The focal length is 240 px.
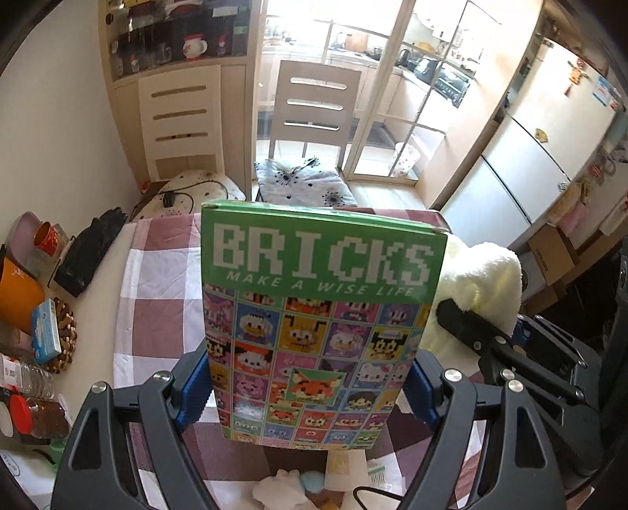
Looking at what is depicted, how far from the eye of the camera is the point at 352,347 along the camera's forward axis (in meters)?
0.08

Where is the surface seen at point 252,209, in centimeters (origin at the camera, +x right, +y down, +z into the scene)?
(-1.7, -1.7, 6.9)

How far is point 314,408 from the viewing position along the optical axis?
0.09m

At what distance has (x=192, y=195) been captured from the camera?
2.445 feet

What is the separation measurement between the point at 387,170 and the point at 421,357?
1743 millimetres

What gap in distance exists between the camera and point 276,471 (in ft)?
0.84

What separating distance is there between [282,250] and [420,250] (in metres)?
0.04

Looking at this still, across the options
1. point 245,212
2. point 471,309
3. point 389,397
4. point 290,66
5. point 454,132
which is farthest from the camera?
point 454,132

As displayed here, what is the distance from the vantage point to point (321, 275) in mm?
73

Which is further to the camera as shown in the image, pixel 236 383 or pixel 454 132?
pixel 454 132

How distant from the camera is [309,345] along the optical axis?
81 mm

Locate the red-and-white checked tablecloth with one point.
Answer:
[157, 298]

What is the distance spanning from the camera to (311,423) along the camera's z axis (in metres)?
0.10

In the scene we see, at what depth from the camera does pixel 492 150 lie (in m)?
1.02

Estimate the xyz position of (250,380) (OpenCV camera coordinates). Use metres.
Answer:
(-0.023, 0.046, 0.087)

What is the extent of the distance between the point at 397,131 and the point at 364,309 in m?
2.07

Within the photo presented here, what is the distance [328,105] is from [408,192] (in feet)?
3.30

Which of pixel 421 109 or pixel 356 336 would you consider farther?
pixel 421 109
